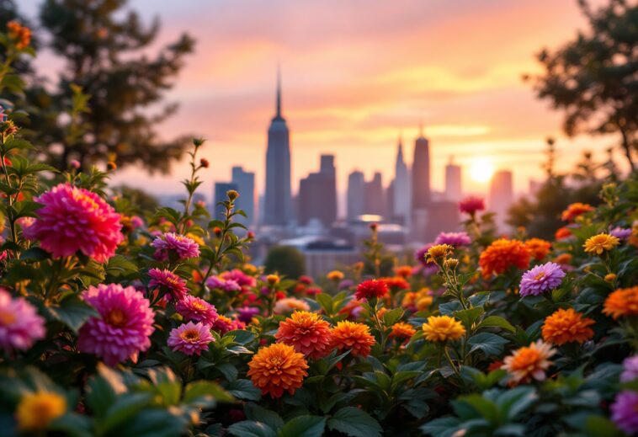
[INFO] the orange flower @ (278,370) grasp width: 7.6 centimeters
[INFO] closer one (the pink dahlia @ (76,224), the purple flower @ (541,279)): The pink dahlia
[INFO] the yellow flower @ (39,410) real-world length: 4.9 centimeters
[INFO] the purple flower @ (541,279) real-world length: 6.8 centimeters
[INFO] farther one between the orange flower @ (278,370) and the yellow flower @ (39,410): The orange flower
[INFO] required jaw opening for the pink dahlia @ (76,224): 10.2 centimeters
